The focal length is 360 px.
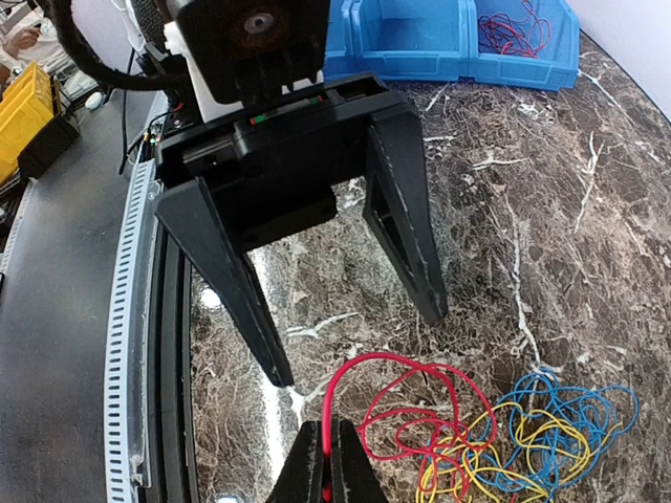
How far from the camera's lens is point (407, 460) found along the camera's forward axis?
26.1 centimetres

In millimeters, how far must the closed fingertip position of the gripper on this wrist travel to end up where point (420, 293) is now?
61

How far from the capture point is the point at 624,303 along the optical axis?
268mm

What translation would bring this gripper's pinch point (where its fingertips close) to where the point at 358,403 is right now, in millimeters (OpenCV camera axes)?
(28, 80, 200)

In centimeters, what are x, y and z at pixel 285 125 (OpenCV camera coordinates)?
(-1.5, -4.8, 13.1)

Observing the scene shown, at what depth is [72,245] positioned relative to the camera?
47.3 cm

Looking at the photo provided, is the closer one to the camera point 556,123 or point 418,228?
point 418,228

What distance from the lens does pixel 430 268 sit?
123 mm

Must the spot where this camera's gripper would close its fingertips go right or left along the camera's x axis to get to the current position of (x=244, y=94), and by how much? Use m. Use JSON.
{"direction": "left", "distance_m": 0.023}

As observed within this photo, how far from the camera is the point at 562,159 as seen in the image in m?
0.35

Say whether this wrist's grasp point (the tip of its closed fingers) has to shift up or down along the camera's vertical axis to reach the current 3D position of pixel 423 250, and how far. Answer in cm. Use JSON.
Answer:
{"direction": "up", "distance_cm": 5.2}

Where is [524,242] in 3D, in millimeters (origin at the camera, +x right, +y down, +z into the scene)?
(200, -10, 324)

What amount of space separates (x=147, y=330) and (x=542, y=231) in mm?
444

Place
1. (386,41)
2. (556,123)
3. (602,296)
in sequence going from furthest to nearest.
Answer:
(386,41), (556,123), (602,296)

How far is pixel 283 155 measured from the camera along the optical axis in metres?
0.14

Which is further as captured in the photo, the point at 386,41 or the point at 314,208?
the point at 386,41

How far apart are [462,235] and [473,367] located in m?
0.13

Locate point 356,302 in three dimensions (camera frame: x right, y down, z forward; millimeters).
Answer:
(30, 47, 337)

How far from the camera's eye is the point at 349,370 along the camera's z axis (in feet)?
1.01

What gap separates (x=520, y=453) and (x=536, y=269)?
17.2 cm

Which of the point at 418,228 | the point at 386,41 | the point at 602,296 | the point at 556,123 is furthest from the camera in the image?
the point at 386,41

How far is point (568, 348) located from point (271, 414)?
0.919ft

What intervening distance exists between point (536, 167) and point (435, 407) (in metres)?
0.29

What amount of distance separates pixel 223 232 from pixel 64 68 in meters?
1.23

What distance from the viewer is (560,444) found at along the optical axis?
0.760 ft

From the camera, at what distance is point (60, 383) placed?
0.36 m

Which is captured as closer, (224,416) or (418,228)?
(418,228)
